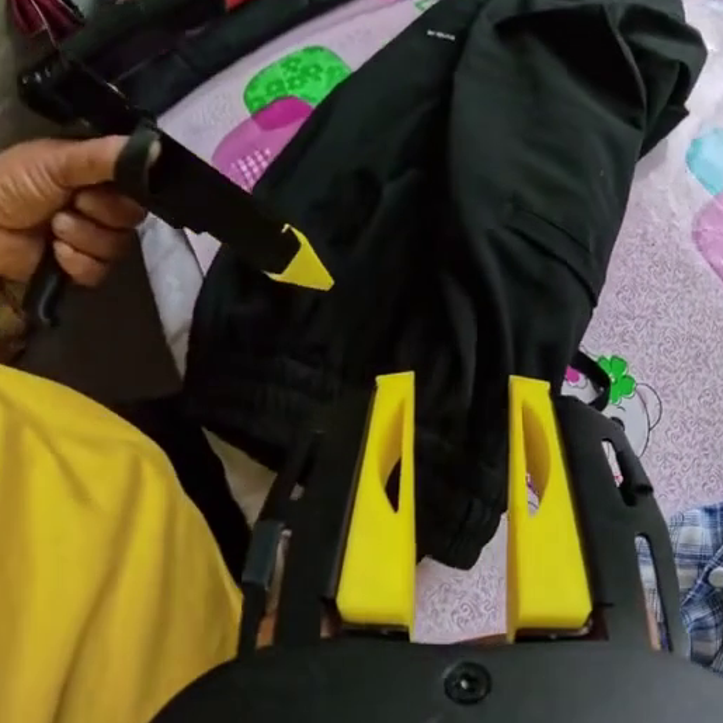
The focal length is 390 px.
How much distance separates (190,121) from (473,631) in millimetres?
661

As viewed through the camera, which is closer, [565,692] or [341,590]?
[565,692]

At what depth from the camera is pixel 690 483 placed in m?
0.216

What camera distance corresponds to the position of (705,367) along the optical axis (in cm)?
23.3

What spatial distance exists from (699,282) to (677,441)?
0.144 m

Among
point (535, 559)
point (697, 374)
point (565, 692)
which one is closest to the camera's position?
point (565, 692)

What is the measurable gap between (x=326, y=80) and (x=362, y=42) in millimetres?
86

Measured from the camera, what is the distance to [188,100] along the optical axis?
0.506 metres

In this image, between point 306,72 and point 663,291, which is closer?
point 663,291

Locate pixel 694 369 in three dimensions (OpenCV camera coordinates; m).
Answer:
(0.260, 0.005, 0.236)

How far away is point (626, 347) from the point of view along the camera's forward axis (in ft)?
0.851

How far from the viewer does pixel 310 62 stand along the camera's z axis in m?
0.445

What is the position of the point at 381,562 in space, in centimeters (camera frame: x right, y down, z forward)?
(0.2, 3.6, 6.6)

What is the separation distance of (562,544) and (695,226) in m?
0.368

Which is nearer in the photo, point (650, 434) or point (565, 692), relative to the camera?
point (565, 692)

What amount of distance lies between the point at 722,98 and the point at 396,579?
23.38 inches

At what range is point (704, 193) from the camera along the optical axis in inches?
10.38

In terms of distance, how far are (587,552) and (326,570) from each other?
4.8 centimetres

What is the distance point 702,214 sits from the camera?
10.26 inches

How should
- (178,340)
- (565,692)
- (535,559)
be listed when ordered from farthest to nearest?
(178,340), (535,559), (565,692)

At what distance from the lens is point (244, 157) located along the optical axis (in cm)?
42.5

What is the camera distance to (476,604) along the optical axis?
0.784ft

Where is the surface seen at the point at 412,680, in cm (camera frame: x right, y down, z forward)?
(0.4, 4.2, 4.2)
